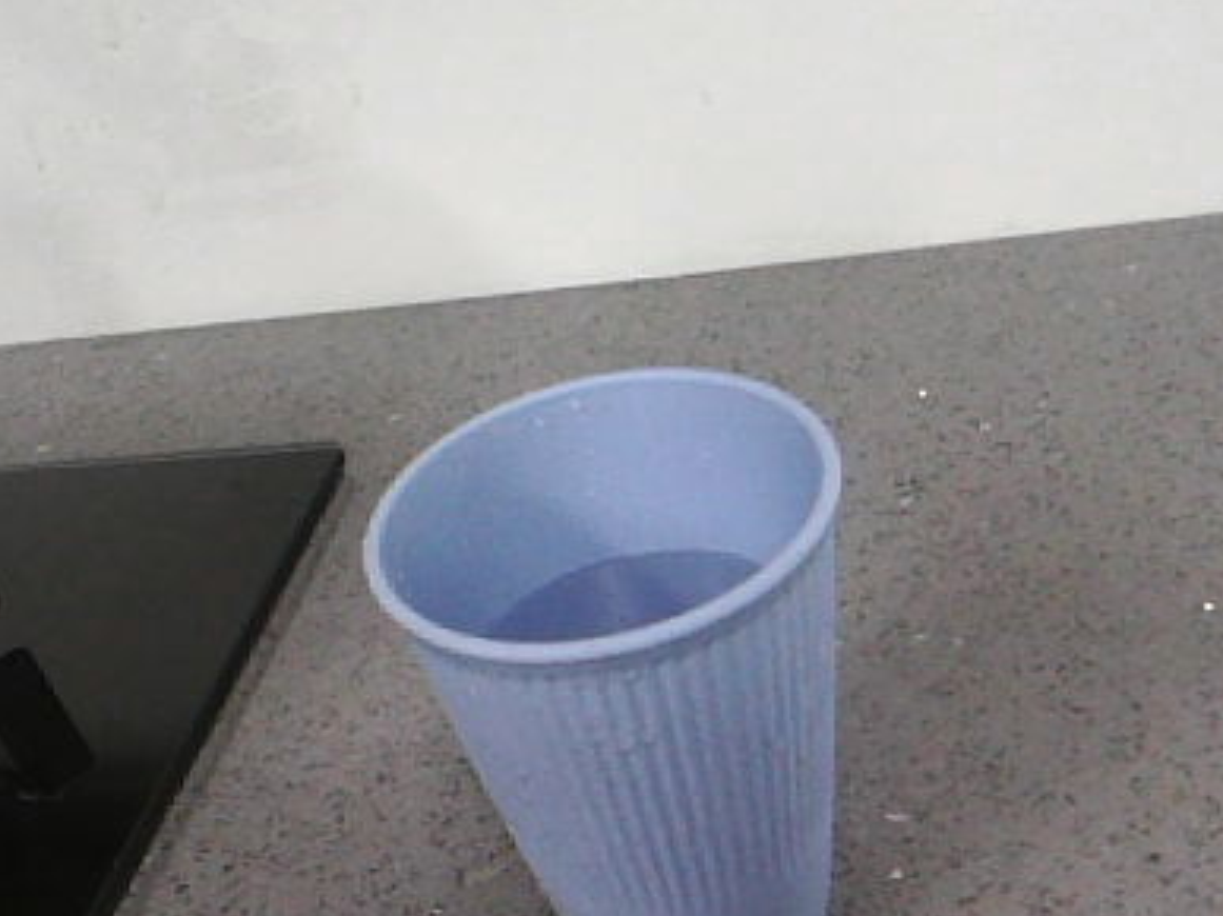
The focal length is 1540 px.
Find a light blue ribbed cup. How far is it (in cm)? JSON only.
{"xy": [605, 560], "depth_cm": 31.1}
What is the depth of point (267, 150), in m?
0.545
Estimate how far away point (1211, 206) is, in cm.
50.6
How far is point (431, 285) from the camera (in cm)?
57.2
